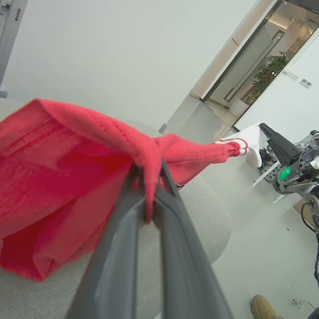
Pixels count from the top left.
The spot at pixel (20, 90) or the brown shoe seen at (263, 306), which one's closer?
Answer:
the spot at pixel (20, 90)
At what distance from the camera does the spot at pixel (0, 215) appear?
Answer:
12.9 cm
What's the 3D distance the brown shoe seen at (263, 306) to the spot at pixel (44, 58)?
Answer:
146.1 cm
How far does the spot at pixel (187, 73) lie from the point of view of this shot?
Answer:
123.6 cm
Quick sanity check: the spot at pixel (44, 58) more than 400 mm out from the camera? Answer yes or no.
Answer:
yes
